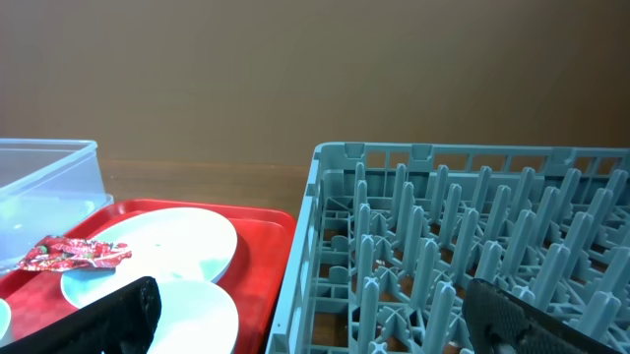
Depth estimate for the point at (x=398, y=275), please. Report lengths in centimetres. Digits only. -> 34.0
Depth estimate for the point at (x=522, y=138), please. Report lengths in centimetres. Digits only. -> 56.6
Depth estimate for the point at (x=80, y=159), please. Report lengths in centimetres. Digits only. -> 43.1
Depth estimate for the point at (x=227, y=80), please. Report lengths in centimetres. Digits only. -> 58.1
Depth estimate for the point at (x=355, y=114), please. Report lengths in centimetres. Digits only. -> 58.2
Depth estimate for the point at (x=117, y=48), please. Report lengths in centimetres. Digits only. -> 58.0
